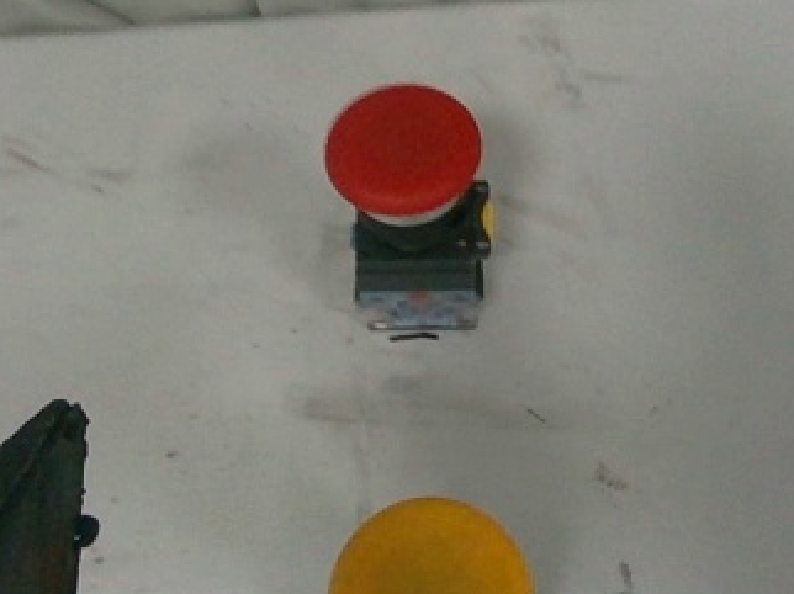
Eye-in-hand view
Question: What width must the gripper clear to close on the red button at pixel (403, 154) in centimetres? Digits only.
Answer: 3.7

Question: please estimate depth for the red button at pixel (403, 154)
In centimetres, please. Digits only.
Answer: 23.6

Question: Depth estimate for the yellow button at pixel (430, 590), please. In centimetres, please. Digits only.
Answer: 17.9

